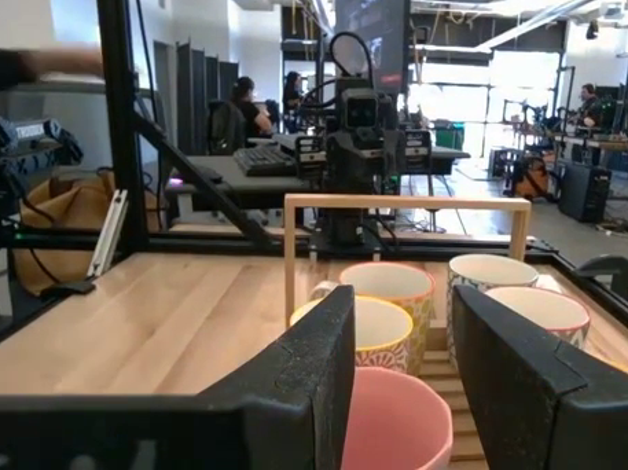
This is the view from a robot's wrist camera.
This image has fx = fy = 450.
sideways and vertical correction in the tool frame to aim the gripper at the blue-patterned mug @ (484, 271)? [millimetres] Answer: right: 105, then down: 138
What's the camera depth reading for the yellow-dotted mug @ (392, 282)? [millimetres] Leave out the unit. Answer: 393
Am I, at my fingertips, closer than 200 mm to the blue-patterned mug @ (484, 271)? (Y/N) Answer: N.
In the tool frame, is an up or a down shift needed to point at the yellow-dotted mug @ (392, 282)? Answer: down
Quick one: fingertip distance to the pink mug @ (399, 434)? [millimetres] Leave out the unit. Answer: 191
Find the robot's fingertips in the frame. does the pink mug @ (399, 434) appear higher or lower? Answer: Lower.
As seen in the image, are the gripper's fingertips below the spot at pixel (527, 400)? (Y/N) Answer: N.
